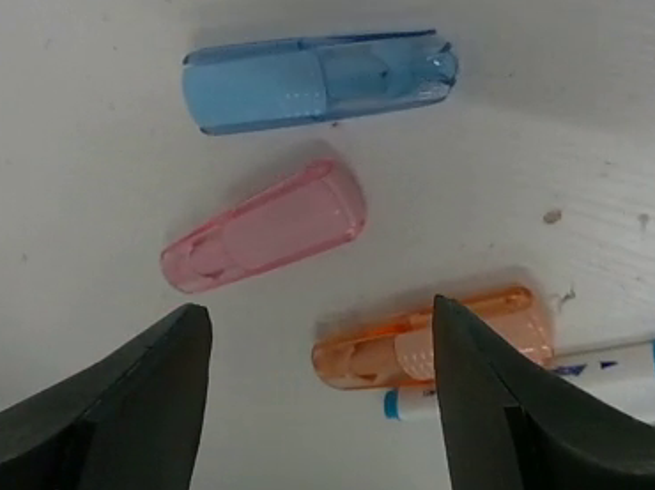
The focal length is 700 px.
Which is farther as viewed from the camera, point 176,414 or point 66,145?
point 66,145

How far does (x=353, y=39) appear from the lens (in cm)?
19.7

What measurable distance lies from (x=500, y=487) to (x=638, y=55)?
13.1 centimetres

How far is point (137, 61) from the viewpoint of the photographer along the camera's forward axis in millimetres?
234

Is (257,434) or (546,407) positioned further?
(257,434)

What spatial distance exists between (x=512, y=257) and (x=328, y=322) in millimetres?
73

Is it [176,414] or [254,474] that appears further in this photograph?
[254,474]

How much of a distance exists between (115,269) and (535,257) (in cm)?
16.5

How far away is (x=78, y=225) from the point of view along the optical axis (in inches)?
11.01

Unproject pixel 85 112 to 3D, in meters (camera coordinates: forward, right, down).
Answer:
(0.253, -0.087, -0.048)

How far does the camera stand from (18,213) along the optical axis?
0.290 m

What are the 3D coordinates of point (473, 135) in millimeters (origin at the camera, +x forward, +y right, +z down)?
(200, 42, -32)

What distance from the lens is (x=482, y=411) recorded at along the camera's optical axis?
96 mm

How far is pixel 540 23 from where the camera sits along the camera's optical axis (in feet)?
0.589

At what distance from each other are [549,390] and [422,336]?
133 mm

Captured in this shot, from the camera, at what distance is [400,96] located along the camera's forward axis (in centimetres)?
19.2

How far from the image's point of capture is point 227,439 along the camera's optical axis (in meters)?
0.302

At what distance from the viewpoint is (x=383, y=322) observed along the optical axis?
23.9cm

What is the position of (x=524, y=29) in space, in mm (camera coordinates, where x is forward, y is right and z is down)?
(182, 52, -57)

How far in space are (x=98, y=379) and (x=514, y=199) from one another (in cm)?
13.9

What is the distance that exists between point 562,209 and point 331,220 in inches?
2.72

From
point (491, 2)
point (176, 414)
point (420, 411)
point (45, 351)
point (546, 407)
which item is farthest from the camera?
point (45, 351)

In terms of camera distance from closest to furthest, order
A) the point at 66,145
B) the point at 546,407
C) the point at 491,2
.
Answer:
1. the point at 546,407
2. the point at 491,2
3. the point at 66,145
